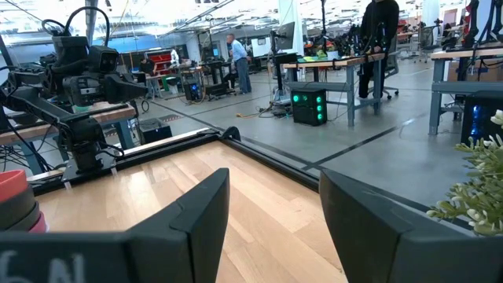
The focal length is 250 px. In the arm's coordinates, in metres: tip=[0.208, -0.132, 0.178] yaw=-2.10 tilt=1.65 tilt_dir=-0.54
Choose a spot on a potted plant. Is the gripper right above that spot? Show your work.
Potted plant: pixel (474, 203)
Going straight down, the gripper lands: below the picture
Gap right in the picture ~ 0.135 m
Gap up in the picture ~ 0.055 m
Picture right, in the arm's axes = (cos(yaw), sin(yaw)) = (cos(-2.10), sin(-2.10)) = (-0.505, -0.863)
Picture up, in the arm's axes = (-sin(yaw), cos(yaw)) = (0.863, -0.505)
Move = gap right * picture right + gap up * picture up = 0.135 * (-0.505, -0.863) + 0.055 * (0.863, -0.505) = (-0.021, -0.144) m
Target = tip + move = (0.208, -0.132) + (-0.021, -0.144) = (0.187, -0.276) m
Length of the move = sqrt((-0.021)**2 + (-0.144)**2) = 0.146 m
Lined up (within 0.02 m)? 0.146 >= 0.02, so no
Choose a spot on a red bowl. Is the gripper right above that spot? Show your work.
Red bowl: pixel (12, 178)
Going straight down, the gripper lands: below the picture
Gap right in the picture ~ -0.257 m
Gap up in the picture ~ 0.131 m
Picture right, in the arm's axes = (cos(yaw), sin(yaw)) = (cos(-2.10), sin(-2.10)) = (-0.505, -0.863)
Picture up, in the arm's axes = (-sin(yaw), cos(yaw)) = (0.863, -0.505)
Move = gap right * picture right + gap up * picture up = -0.257 * (-0.505, -0.863) + 0.131 * (0.863, -0.505) = (0.243, 0.156) m
Target = tip + move = (0.208, -0.132) + (0.243, 0.156) = (0.451, 0.024) m
Length of the move = sqrt(0.243**2 + 0.156**2) = 0.289 m
Lined up (within 0.02 m)? 0.289 >= 0.02, so no
